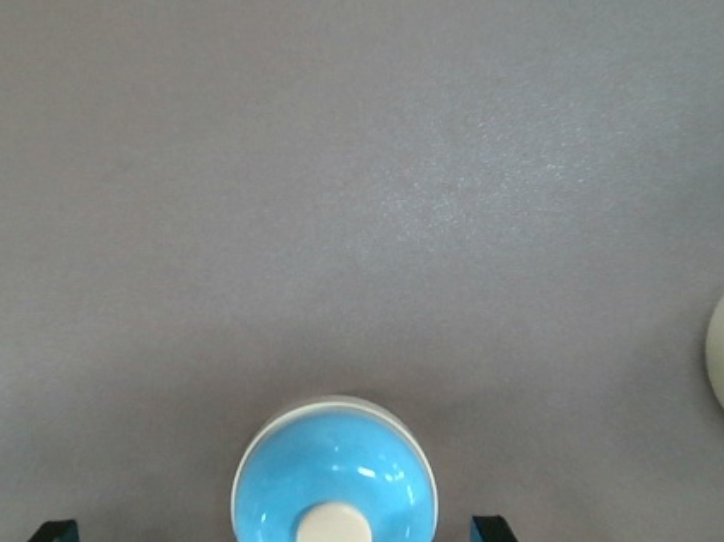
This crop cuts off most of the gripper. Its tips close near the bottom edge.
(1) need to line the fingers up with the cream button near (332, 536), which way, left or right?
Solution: Right
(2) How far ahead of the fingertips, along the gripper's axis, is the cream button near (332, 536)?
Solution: Around 10 mm
